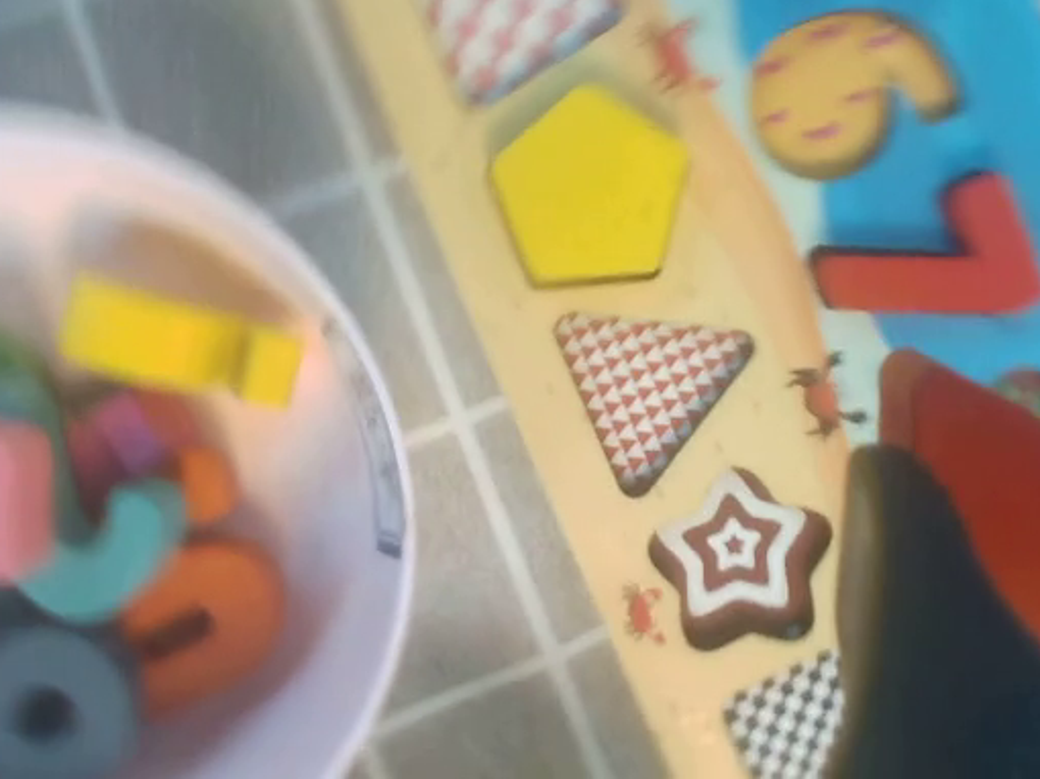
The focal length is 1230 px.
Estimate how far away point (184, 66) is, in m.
0.22
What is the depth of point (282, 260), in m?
0.20
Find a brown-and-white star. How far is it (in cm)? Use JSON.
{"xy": [741, 559], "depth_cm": 23.6}
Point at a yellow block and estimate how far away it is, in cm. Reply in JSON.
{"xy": [592, 176], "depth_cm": 22.1}
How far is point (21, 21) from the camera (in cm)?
22.1
